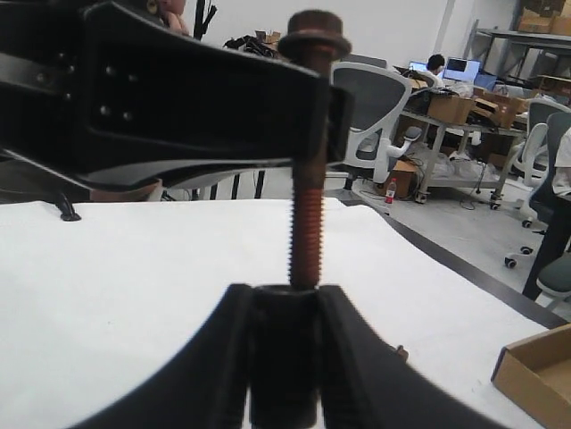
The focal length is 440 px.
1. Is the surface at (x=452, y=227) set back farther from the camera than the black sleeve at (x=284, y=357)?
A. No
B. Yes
B.
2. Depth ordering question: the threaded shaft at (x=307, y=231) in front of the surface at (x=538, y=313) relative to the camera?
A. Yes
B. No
A.
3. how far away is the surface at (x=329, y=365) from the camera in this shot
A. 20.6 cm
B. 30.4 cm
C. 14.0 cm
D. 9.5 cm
D.
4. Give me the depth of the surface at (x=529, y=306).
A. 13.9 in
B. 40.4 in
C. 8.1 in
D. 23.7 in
D.
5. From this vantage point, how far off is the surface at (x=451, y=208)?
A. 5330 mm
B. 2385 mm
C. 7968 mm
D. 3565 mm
D.
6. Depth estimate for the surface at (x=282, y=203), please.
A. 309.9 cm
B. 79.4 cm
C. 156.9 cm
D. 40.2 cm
B.
